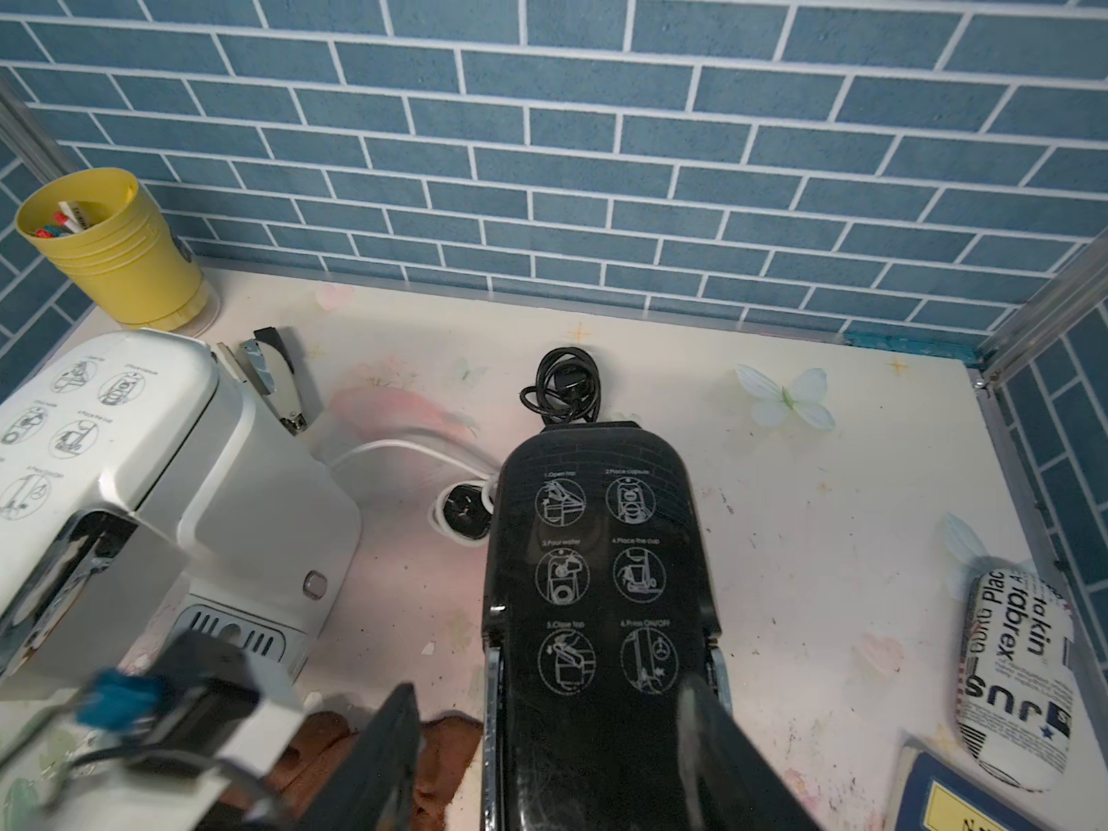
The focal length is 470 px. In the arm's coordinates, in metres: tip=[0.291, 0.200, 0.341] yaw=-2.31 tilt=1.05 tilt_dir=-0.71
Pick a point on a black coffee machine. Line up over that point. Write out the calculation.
Black coffee machine: pixel (591, 548)
Where the gripper would land: (549, 728)
Offset right in the image ≈ 0.019 m
Offset up in the image ≈ 0.064 m
Image right, in the arm's axes = (cos(yaw), sin(yaw)) = (cos(-2.31), sin(-2.31)) = (-0.674, -0.739)
Image up, in the arm's axes = (-sin(yaw), cos(yaw)) = (0.739, -0.674)
Move = offset right * image right + offset up * image up = 0.019 * (-0.674, -0.739) + 0.064 * (0.739, -0.674) = (0.034, -0.057) m
Goal = tip + move = (0.291, 0.200) + (0.034, -0.057) = (0.325, 0.143) m
Length of the move = sqrt(0.034^2 + (-0.057)^2) = 0.066 m
Lined up already (within 0.02 m)? 0.066 >= 0.02, so no
